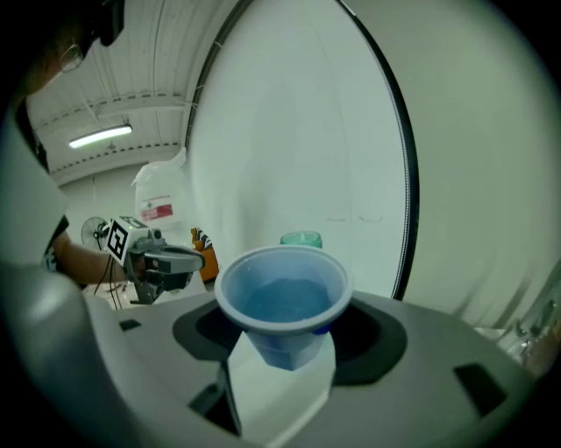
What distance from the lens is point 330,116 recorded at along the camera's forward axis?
21.9cm

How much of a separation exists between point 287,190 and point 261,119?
27.6cm

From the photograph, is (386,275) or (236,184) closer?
(386,275)

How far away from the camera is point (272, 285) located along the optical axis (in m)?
0.110

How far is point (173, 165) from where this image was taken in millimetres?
523

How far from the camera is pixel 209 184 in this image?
108.5 centimetres

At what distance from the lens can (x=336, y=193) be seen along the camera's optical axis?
25.5cm

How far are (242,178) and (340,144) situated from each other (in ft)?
1.464

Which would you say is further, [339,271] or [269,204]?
[269,204]

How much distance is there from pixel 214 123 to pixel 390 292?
1.284m

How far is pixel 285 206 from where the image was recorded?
38.1 cm

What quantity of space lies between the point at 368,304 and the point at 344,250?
21.5cm

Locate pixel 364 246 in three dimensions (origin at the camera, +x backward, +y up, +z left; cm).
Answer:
(-22.9, -4.8, -15.6)

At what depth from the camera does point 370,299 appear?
70mm

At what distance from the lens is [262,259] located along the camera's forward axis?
105 millimetres

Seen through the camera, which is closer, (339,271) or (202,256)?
(339,271)

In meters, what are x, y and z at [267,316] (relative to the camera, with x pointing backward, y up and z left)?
(-0.110, -0.091, 0.015)
